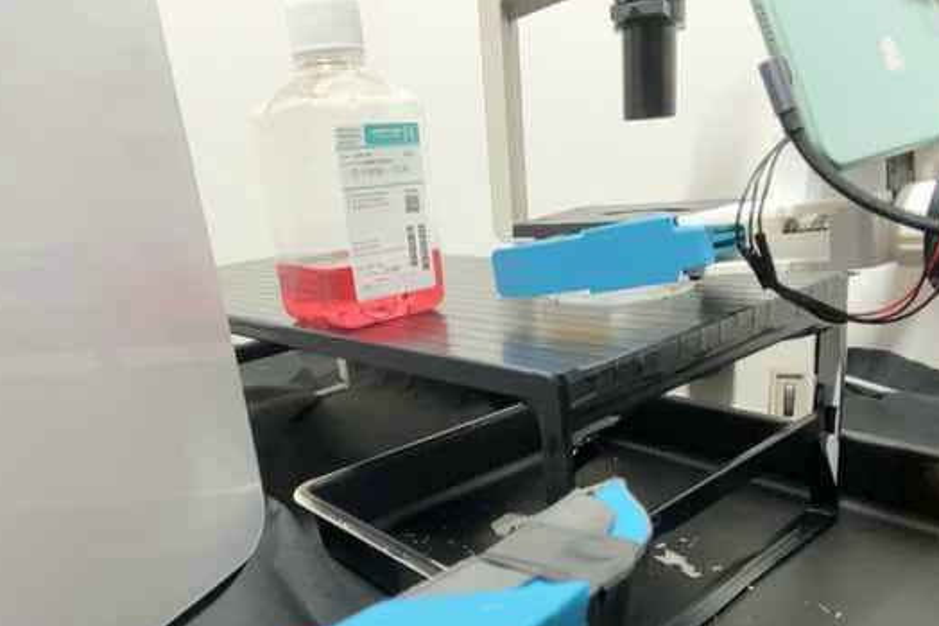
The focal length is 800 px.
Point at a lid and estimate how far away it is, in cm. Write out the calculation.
Pixel: (321, 20)
Edges: (289, 26), (361, 21)
Span in pixels = √((361 - 289)² + (26 - 21)²) = 72 px
True span ≈ 3.5 cm
Distance from the camera = focal length · true span / span in pixels = 800 · 3.5 / 72 = 38.9 cm
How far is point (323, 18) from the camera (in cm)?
39.7
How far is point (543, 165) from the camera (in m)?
0.987
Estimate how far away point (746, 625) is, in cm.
38.9
